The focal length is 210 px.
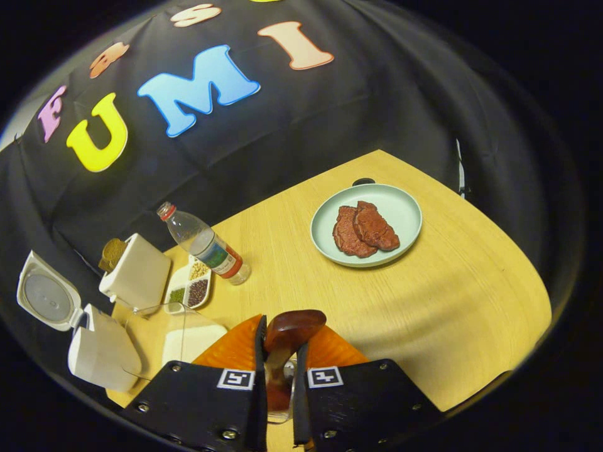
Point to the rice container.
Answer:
[190, 339]

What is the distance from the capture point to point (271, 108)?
0.535 m

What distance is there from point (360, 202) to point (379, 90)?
1.803 feet

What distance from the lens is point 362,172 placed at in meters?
0.501

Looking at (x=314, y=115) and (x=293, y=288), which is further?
(x=314, y=115)

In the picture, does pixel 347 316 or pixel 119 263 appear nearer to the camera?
pixel 347 316

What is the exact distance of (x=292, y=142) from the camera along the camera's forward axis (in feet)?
2.019

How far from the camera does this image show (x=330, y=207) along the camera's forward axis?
412 mm

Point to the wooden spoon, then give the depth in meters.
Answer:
(293, 326), 0.087 meters

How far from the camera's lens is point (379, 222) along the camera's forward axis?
319 mm

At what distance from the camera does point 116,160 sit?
472mm

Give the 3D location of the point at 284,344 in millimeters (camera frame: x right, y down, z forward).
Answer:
(-7, 72, 91)

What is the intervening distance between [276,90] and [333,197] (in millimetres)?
451

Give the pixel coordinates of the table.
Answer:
[440,301]

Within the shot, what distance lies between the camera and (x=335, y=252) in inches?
13.23

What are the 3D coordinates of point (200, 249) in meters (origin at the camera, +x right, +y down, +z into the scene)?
(-0.171, 0.045, 0.310)

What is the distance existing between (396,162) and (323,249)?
1.135 feet

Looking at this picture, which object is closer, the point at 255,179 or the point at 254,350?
the point at 254,350

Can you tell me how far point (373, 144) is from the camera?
2.147ft

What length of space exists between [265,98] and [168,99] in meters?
0.335
